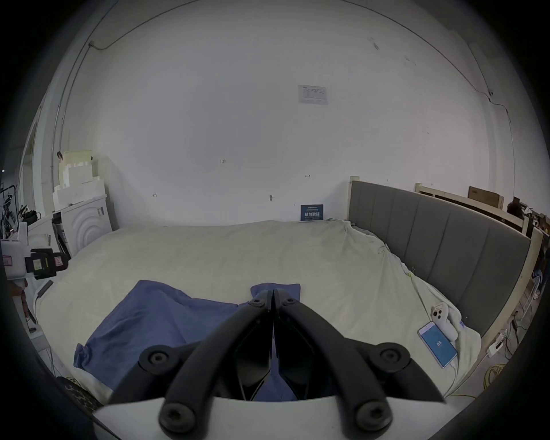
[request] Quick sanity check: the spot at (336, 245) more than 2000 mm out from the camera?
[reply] no
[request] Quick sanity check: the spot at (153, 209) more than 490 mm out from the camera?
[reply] yes
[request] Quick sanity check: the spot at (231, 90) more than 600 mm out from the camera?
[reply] yes
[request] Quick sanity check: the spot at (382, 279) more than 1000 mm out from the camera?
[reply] no
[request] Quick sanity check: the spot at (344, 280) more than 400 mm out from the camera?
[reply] yes
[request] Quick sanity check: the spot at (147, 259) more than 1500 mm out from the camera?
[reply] no
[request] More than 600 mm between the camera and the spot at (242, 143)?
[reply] yes
